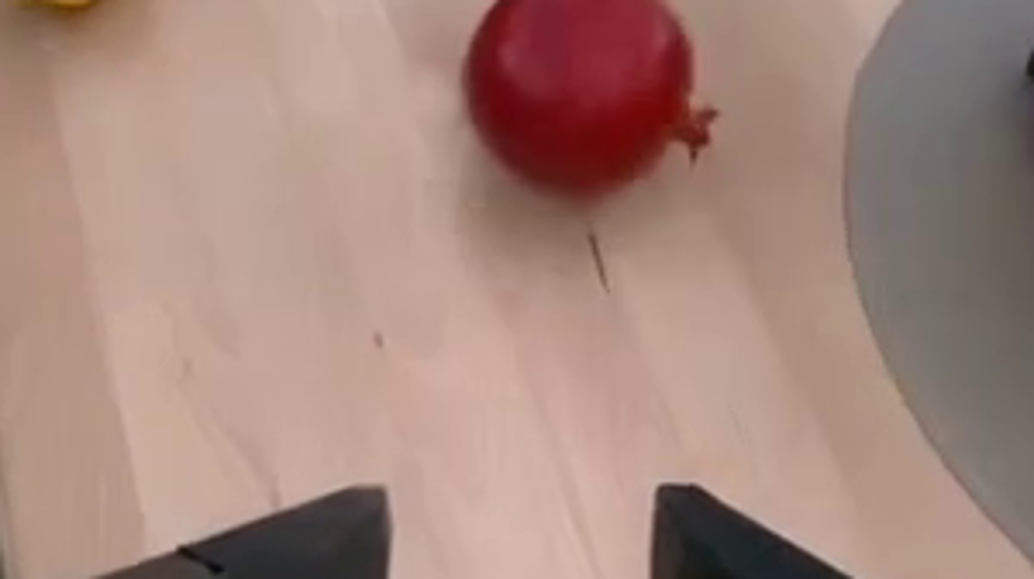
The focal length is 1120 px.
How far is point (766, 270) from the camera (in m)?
0.42
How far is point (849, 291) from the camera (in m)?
0.41
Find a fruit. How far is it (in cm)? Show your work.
Location: (577, 70)
Endpoints: (474, 122), (684, 35)
Apparent size = √((684 - 474)² + (122 - 35)²) = 227 px
Physical size ≈ 7.5 cm
Distance from the camera = focal length × physical size / apparent size = 1120 × 7.5 / 227 = 37.0 cm
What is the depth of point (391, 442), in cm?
39.3
